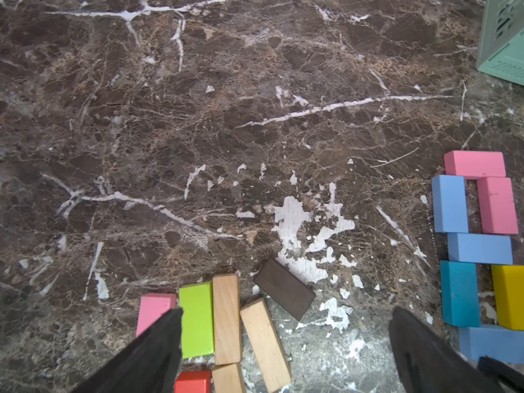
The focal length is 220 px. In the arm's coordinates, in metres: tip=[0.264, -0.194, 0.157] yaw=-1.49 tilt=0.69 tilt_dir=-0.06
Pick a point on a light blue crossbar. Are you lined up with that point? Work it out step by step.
Light blue crossbar: at (480, 248)
Where the gripper would land if it went straight down: (271, 277)
Gap right in the picture ≈ 0.228 m
Gap up in the picture ≈ 0.026 m
Picture right, in the arm's axes = (cos(yaw), sin(yaw)) = (cos(-1.49), sin(-1.49)) = (0.081, -0.997)
Picture up, in the arm's axes = (-sin(yaw), cos(yaw)) = (0.997, 0.081)
Move = gap right · picture right + gap up · picture up = 0.228 · (0.081, -0.997) + 0.026 · (0.997, 0.081) = (0.044, -0.225) m
New position = tip + move = (0.264, -0.194) + (0.044, -0.225) = (0.308, -0.419) m
Distance to move = √(0.044² + (-0.225)²) = 0.229 m
Lined up (within 0.02 m)? 0.229 ≥ 0.02, so no
